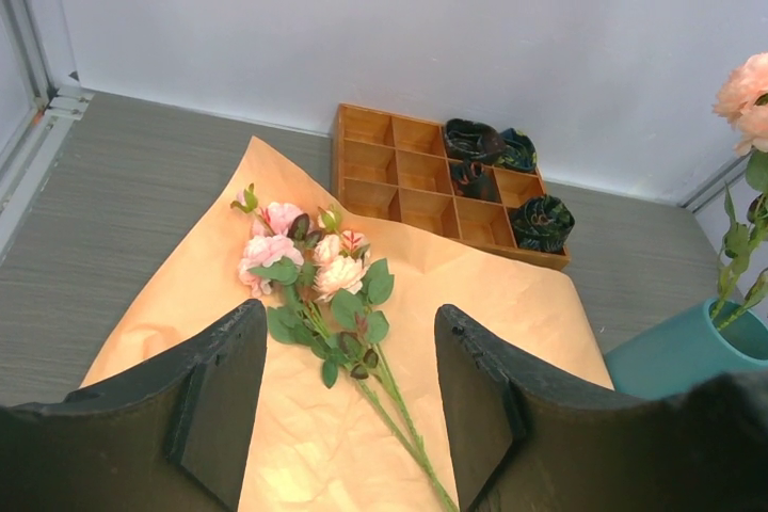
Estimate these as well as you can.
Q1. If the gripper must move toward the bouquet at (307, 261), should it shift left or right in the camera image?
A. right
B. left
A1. B

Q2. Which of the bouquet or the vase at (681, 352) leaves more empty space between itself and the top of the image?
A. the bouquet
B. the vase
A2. B

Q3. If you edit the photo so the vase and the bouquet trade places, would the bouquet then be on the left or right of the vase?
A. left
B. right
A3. B

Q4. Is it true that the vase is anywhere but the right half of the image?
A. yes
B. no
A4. B

